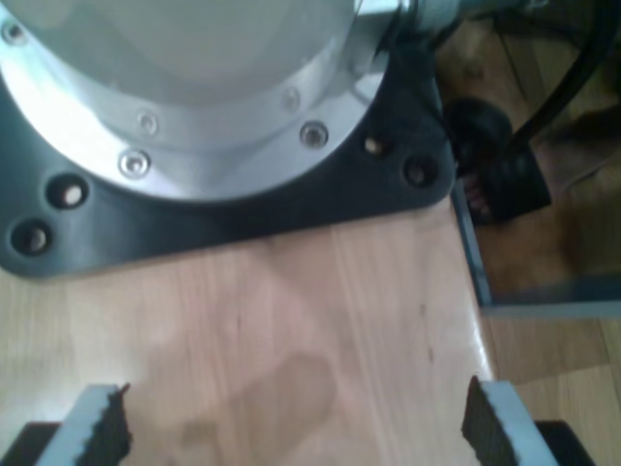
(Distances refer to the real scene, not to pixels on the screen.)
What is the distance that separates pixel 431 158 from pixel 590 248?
2.944 feet

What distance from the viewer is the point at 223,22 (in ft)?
0.279

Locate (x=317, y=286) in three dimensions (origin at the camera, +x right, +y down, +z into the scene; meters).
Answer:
(0.002, 0.016, 0.194)

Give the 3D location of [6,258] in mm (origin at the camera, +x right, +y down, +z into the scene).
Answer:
(-92, 6, 179)

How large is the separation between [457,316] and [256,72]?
12.4 centimetres

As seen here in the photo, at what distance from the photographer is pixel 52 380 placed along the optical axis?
181 mm

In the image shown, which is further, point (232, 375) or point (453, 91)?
point (453, 91)

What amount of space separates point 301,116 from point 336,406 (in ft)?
0.322

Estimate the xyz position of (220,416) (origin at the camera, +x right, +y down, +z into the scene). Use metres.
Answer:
(-0.028, 0.055, 0.185)

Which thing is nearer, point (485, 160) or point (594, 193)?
point (485, 160)

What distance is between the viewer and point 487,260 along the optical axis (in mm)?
966

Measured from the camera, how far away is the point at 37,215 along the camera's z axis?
183 millimetres

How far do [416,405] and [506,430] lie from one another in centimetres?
8.6

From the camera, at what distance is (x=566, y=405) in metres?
0.911

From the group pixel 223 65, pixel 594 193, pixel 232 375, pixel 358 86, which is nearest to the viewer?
pixel 223 65

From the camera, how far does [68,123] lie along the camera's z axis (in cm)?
16.5

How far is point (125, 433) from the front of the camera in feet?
0.417

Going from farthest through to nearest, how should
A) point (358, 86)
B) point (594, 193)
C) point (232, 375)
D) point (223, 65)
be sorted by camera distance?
point (594, 193) → point (232, 375) → point (358, 86) → point (223, 65)

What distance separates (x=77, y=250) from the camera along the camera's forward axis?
0.182 meters

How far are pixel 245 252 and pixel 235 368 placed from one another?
0.121ft

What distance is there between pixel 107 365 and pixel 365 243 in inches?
3.55

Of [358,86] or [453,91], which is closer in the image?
[358,86]

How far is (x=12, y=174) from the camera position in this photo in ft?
0.603
